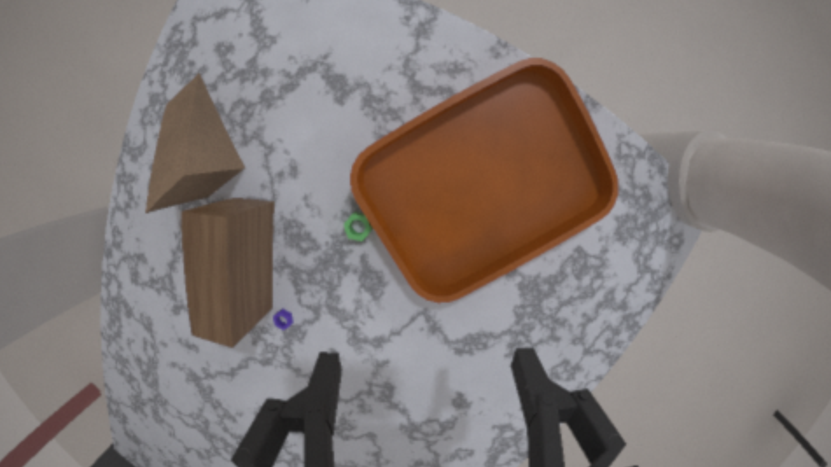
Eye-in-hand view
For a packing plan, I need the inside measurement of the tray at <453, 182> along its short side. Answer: 115 millimeters
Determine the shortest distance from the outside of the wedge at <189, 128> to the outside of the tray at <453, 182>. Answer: 98 millimeters
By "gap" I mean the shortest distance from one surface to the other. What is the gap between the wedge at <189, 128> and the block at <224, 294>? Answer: 15 millimeters
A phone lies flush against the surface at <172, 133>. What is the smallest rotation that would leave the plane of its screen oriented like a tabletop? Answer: 37°
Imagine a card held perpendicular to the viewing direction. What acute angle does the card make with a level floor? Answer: 13°
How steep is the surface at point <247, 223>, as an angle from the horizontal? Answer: 90°
